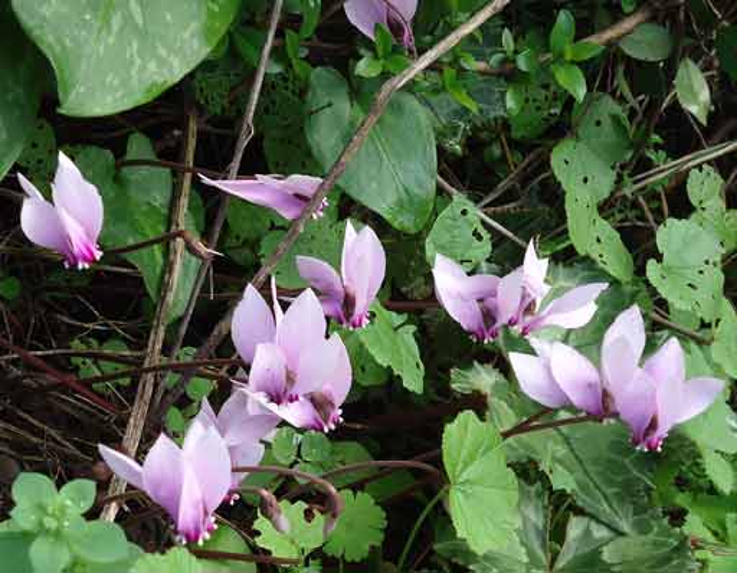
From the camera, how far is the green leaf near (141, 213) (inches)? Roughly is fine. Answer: 15 inches.
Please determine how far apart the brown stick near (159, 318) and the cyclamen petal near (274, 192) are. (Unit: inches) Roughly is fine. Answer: 2 inches.
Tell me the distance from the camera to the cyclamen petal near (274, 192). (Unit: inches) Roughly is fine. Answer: 14 inches.
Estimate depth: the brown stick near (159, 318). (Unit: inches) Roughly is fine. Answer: 15 inches.
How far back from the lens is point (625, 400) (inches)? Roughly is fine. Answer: 13 inches.
